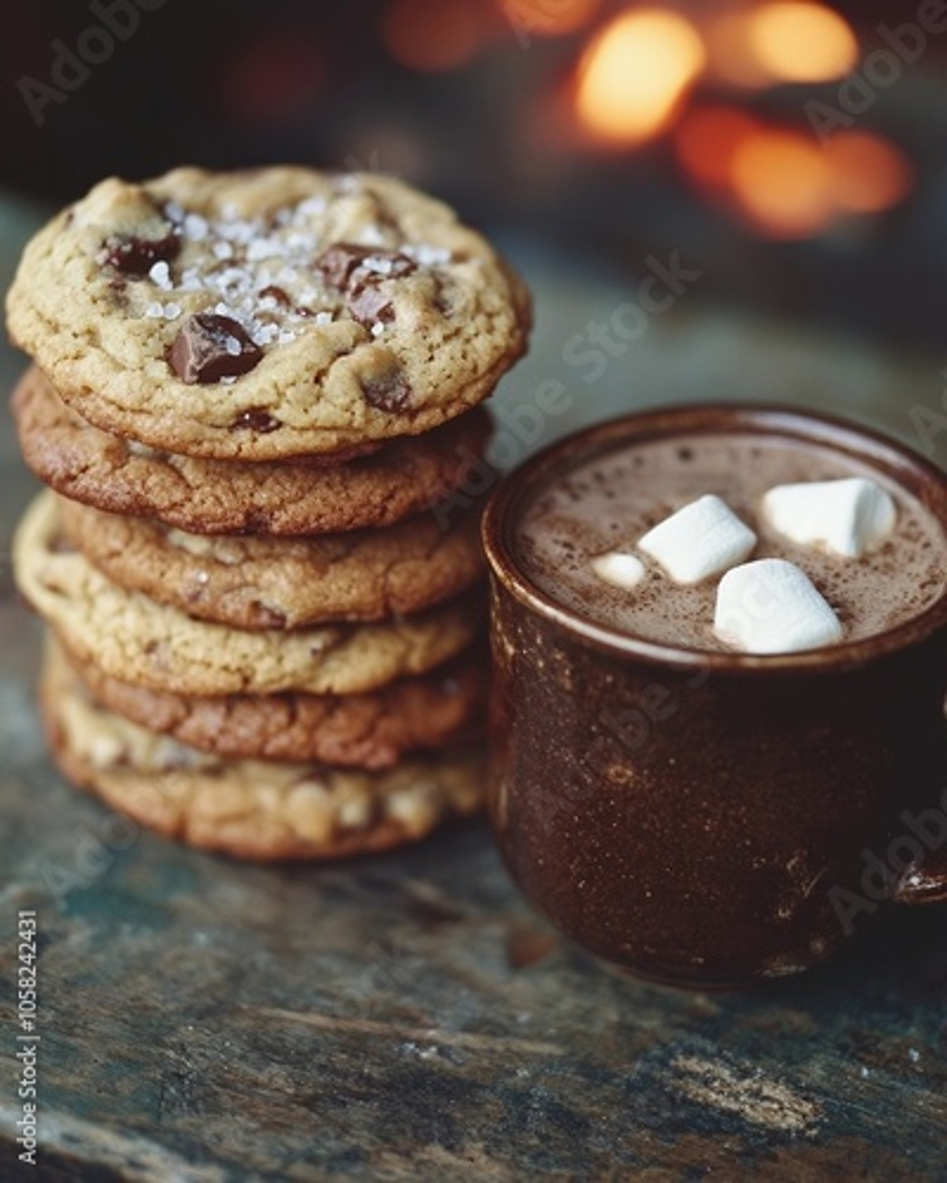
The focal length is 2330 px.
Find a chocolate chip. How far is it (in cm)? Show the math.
Location: (211, 348)
Opposite edges: (171, 348), (261, 351)
Size in the image = sqrt((261 - 171)**2 + (351 - 348)**2) = 90 px
Physical size ~ 1.6 cm
Distance from the camera = focal length * physical size / size in the image = 2330 * 1.6 / 90 = 41.4 cm
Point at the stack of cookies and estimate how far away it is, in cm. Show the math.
Location: (263, 500)
Opposite edges: (249, 173), (278, 855)
Size in the image = sqrt((278 - 249)**2 + (855 - 173)**2) = 683 px
Physical size ~ 12.8 cm
Distance from the camera = focal length * physical size / size in the image = 2330 * 12.8 / 683 = 43.7 cm
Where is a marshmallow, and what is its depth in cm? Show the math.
Location: (832, 514)
Opposite edges: (763, 507), (893, 519)
Size in the image = sqrt((893 - 763)**2 + (519 - 507)**2) = 131 px
Physical size ~ 2.4 cm
Distance from the camera = focal length * physical size / size in the image = 2330 * 2.4 / 131 = 42.7 cm
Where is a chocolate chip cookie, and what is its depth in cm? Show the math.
Location: (268, 311)
Opposite edges: (8, 306), (529, 320)
Size in the image = sqrt((529 - 8)**2 + (320 - 306)**2) = 521 px
Physical size ~ 9.5 cm
Distance from the camera = focal length * physical size / size in the image = 2330 * 9.5 / 521 = 42.5 cm
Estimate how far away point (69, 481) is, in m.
0.425
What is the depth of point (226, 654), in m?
0.436
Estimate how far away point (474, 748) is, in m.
0.473
